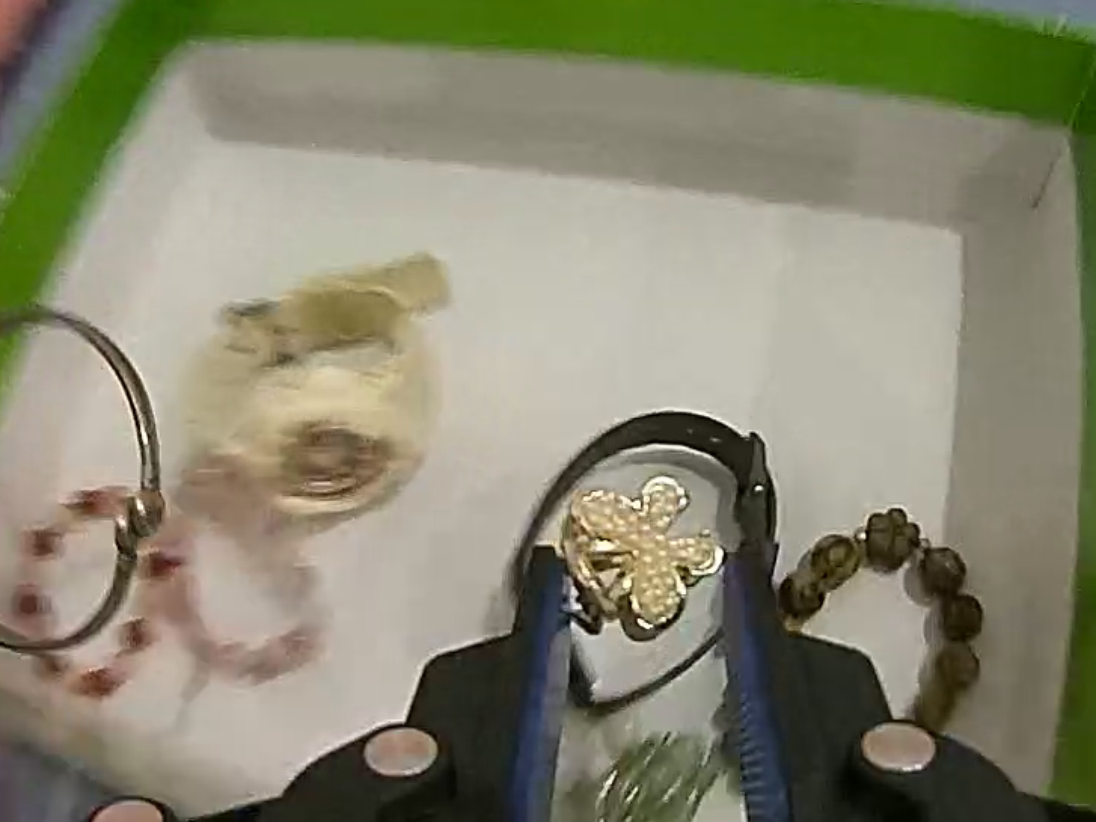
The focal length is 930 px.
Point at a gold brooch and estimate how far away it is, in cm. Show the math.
Position in the image: (630, 570)
Edges: (628, 496), (661, 633)
Apparent size = √((661 - 628)² + (633 - 496)²) = 141 px
Real size ≈ 3.2 cm
Depth = focal length · real size / apparent size = 930 · 3.2 / 141 = 21.1 cm
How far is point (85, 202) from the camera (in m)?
0.234
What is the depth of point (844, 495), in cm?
22.3
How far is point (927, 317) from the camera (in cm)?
24.4
